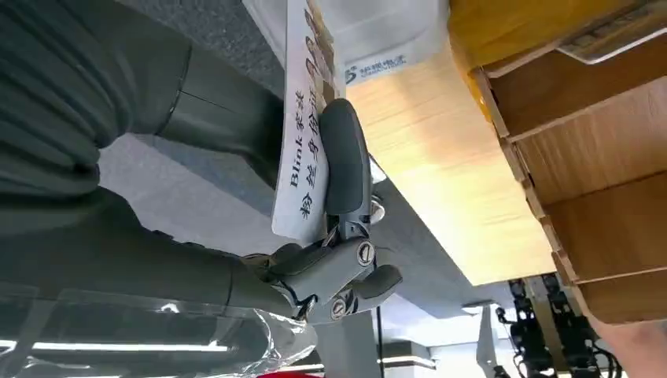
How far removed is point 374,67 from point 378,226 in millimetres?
1884

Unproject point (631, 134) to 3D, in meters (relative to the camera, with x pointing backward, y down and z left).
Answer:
(-0.181, -0.031, -0.160)

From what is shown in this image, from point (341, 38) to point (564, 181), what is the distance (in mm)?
158

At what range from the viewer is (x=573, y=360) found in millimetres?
1588

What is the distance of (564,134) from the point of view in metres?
0.19

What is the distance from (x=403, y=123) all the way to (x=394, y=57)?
0.285ft

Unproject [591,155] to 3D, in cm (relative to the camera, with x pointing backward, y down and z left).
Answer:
(-19.2, -2.0, -14.7)

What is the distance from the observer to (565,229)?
20.6 cm

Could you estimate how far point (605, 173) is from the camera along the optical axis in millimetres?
198

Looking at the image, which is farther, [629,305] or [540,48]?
[629,305]

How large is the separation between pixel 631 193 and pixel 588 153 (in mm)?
35

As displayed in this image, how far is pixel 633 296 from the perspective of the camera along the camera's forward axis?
0.627 ft

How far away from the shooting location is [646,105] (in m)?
0.17

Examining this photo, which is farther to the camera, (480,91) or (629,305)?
(629,305)

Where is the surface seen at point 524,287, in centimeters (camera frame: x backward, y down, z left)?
(-189.6, 53.6, -106.7)

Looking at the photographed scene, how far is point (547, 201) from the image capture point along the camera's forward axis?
21.7 centimetres

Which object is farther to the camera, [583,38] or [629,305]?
[629,305]

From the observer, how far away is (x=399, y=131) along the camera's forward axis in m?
0.26

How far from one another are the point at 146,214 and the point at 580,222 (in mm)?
2088

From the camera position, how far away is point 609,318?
19.3cm

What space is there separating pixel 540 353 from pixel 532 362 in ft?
0.21
